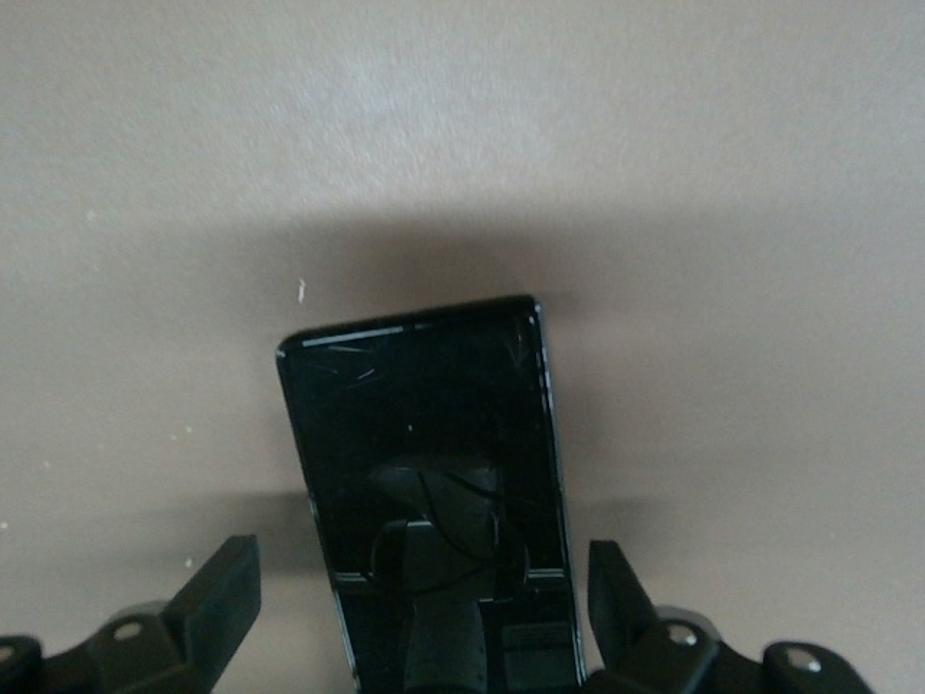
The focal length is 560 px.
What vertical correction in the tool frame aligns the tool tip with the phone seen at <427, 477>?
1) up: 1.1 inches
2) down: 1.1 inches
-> 1) up: 1.1 inches
